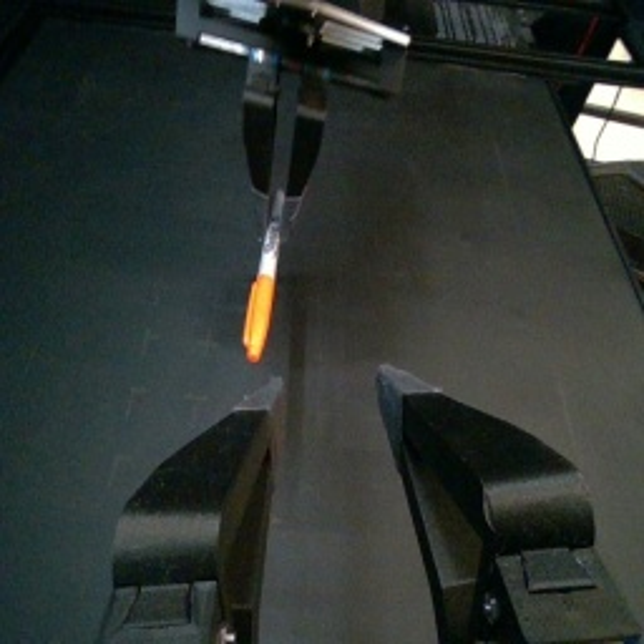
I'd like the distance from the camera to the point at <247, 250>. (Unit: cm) Roughly 37.8 cm
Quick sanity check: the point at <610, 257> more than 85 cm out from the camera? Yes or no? No
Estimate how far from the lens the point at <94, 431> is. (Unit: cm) Roughly 28.9 cm
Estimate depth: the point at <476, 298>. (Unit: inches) Roughly 14.8 in
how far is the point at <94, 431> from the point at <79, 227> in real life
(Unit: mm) Roughly 167 mm
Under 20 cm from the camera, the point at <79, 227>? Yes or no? No
